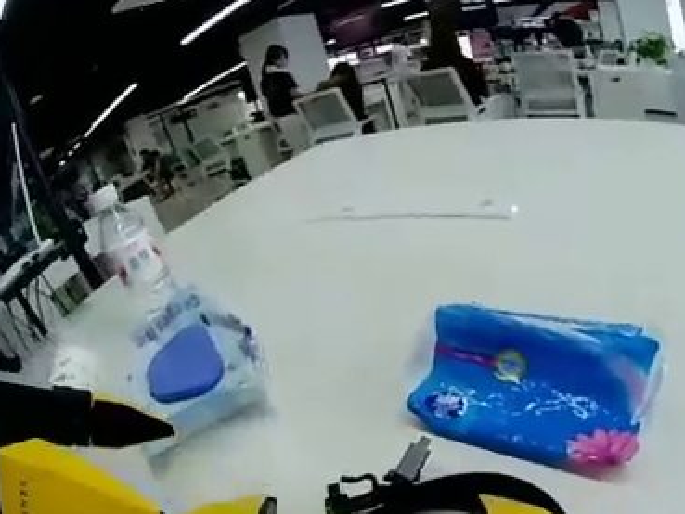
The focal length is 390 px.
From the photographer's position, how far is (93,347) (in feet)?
1.495

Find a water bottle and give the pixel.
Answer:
[136, 260]

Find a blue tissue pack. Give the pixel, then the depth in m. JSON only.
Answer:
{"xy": [537, 385], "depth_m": 0.185}

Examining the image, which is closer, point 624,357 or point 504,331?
point 624,357

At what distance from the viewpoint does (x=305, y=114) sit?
3.004 m

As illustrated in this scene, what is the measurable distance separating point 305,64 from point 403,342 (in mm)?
6062

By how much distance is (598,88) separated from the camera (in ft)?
7.089

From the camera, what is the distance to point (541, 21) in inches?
162.34

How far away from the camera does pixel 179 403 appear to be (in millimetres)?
276

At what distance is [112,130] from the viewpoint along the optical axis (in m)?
5.005

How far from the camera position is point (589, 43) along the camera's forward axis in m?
3.811

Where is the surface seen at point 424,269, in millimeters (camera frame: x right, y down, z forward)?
(73, 11, 347)

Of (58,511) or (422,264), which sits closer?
(58,511)

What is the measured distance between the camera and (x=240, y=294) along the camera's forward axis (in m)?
0.427

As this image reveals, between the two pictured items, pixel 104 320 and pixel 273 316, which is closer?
pixel 273 316

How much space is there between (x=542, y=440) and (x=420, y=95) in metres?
2.786

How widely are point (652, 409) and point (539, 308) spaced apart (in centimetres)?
11.4

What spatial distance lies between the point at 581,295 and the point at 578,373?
0.097 meters

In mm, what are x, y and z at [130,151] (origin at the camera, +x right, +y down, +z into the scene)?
(-3166, -1721, 5168)
